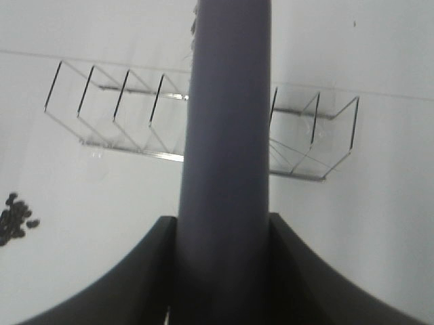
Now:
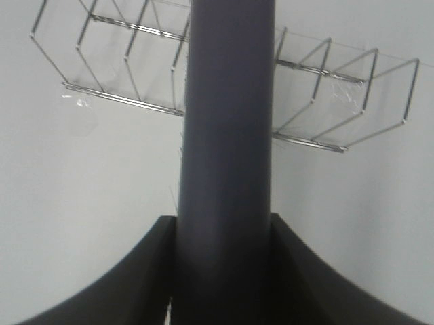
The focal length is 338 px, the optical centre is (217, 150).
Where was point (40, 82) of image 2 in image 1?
[63, 142]
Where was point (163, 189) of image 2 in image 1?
hidden
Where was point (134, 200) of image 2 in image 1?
[138, 235]
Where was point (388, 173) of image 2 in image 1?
[369, 198]
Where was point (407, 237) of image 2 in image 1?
[395, 260]
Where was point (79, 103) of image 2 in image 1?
[93, 156]
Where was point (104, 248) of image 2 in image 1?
hidden
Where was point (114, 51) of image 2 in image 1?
[120, 111]
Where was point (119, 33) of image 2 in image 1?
[123, 96]
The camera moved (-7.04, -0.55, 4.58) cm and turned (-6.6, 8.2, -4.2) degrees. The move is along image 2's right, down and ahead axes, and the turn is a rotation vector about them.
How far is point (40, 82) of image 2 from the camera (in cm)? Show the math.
Match in image 1: (63, 142)
Lens distortion: small
Without the rotation = (63, 142) rotated by (6.6, -8.2, 4.2) degrees = (0, 86)
Parallax in x = 0 - 40 = -40 px
Pixels from centre = 0 - 217 = -217 px
Depth = (focal length * move right - pixels from centre * move ahead) / parallax = (338 * (-7.04) - (-217) * 4.58) / (-40) = (-2379.52 - (-993.86)) / (-40) = -1385.66 / (-40) = 34.6 cm
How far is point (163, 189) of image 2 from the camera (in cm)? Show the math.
Match in image 1: hidden, so can't triangulate
Depth by eye ≈ 34.6 cm
